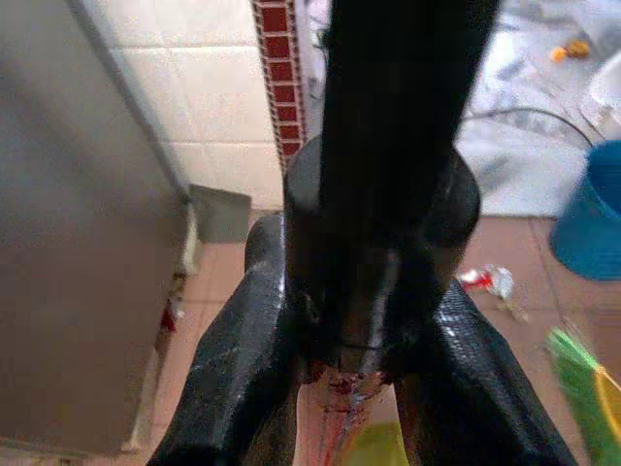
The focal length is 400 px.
> What's the distance to the point at (190, 223) from the camera position? No need to be exact. Don't use digits.
one hundred five centimetres
> Which is further off, the point at (229, 341) or the point at (586, 342)?
the point at (586, 342)
> When you look at this picture and think about how far things are from the camera, which would you say is nearer, the point at (179, 124) or the point at (207, 235)?
the point at (179, 124)
> Along the viewing direction, how far away is the point at (582, 227)? No need to be exact. Don't use digits.
eighty-nine centimetres
> So is the point at (593, 264) further from the camera than 200 centimetres, would you say? (Y/N)
N
> Taking depth into account, what's the distance between the point at (179, 124) and the point at (229, 341)? No need to be exact. Don't use digits.
ninety-five centimetres
